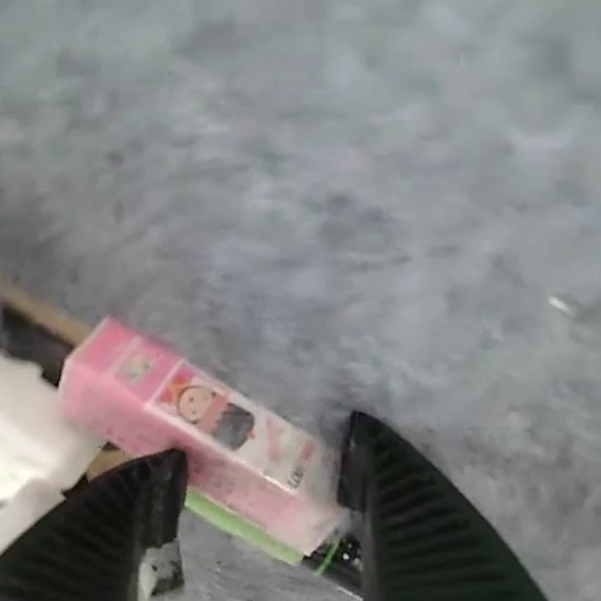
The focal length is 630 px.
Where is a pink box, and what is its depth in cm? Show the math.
Position in the image: (132, 391)
Opposite edges: (189, 466), (233, 389)
Apparent size = sqrt((233 - 189)^2 + (466 - 389)^2) = 89 px
True size ≈ 1.9 cm
Depth = focal length * true size / apparent size = 630 * 1.9 / 89 = 13.4 cm
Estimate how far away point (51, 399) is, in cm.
15.2
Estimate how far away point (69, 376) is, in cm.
13.8
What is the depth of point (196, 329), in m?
0.13
